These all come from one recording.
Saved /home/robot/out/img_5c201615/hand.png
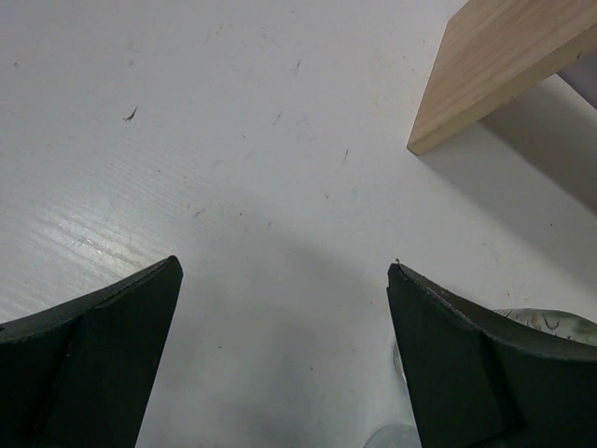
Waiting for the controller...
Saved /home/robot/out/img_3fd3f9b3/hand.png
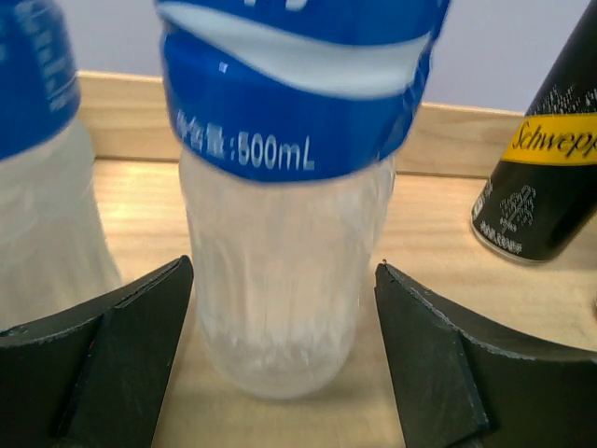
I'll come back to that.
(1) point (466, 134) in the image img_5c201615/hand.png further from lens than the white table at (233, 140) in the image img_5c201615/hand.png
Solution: Yep
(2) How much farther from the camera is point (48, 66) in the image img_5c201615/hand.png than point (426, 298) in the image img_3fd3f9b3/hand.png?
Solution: 124 mm
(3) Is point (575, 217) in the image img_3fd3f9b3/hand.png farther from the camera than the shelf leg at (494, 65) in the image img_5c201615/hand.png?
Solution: Nope
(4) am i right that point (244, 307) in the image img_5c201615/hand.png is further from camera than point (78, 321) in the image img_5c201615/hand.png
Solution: Yep
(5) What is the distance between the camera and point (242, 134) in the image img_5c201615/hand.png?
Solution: 271 mm
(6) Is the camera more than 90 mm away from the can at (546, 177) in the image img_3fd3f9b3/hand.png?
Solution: Yep
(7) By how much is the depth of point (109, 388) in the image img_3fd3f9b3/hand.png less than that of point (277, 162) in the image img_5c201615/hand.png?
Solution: 191 mm
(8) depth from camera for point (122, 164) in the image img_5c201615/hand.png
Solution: 231 mm
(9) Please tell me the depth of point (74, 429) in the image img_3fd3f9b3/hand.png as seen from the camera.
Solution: 74 mm
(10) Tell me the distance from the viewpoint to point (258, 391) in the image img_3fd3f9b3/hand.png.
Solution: 136 mm
